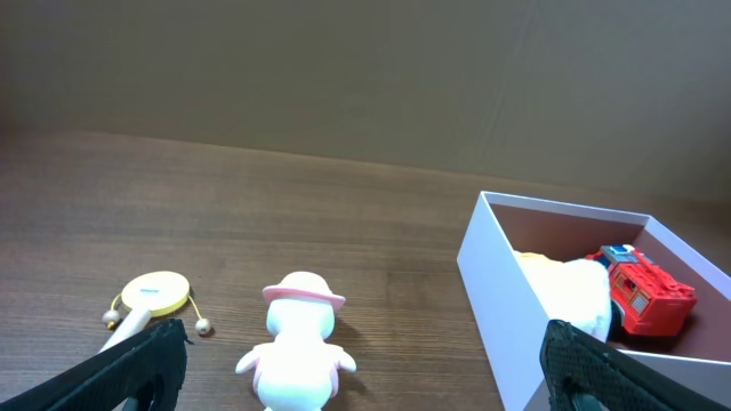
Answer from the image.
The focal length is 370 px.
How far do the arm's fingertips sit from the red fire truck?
12.9 inches
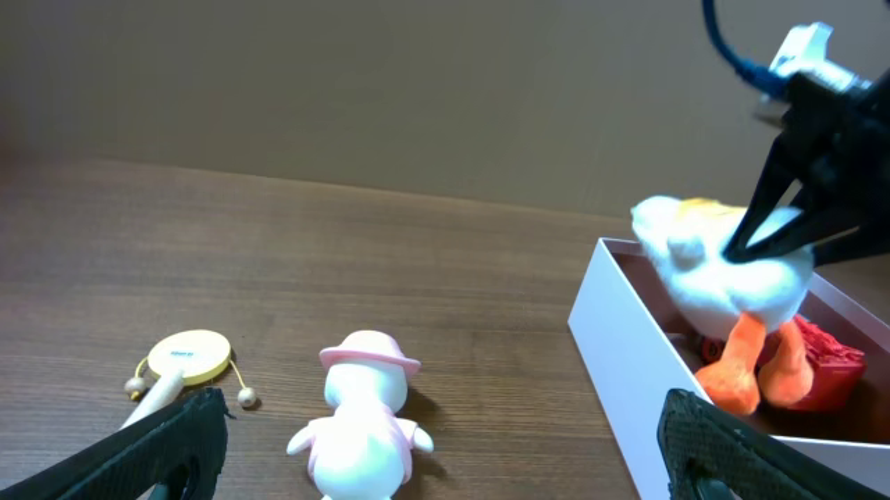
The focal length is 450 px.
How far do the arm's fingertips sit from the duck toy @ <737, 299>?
9.4 inches
